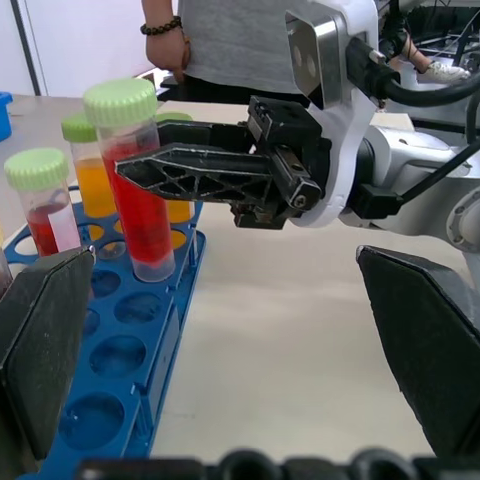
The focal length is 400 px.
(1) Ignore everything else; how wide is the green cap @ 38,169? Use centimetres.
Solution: Probably around 3 centimetres.
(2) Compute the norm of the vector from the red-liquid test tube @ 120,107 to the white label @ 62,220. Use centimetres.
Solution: 8 centimetres or so.
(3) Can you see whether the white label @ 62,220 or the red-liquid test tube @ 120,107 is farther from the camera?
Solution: That's the white label.
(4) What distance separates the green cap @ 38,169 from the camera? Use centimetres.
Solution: That's 21 centimetres.
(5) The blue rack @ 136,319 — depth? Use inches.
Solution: About 9 inches from the camera.
